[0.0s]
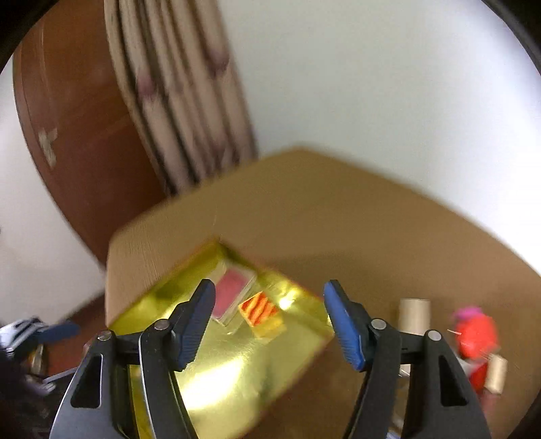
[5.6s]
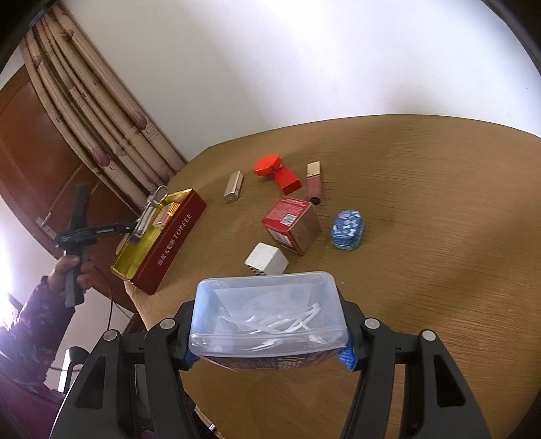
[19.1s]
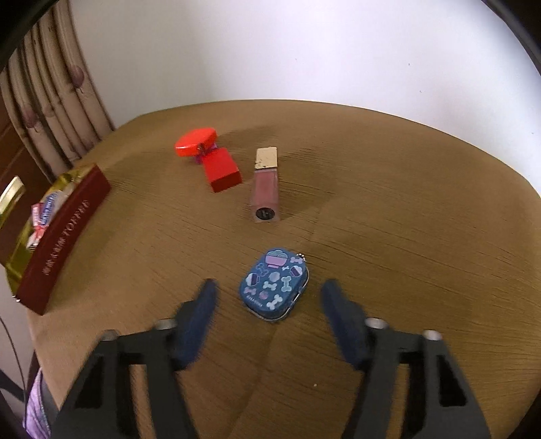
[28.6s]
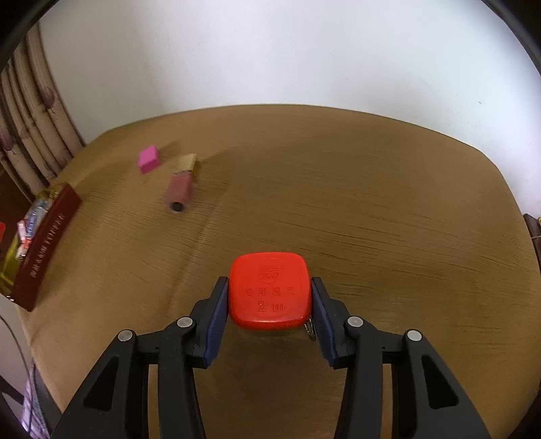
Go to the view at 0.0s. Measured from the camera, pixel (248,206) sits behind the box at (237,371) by 9.0 inches.
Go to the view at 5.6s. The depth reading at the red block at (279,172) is 13.9 inches.
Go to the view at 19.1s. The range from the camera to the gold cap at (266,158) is 7.6 inches.
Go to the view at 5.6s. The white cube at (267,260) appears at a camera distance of 8.3 inches.
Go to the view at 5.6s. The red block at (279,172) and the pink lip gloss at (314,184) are 3.9 inches apart.
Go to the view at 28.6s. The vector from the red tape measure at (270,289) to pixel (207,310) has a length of 1.4 inches.
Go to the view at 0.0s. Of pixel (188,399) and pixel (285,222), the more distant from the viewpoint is pixel (285,222).
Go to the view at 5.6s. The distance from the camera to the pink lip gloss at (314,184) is 10.7 inches.
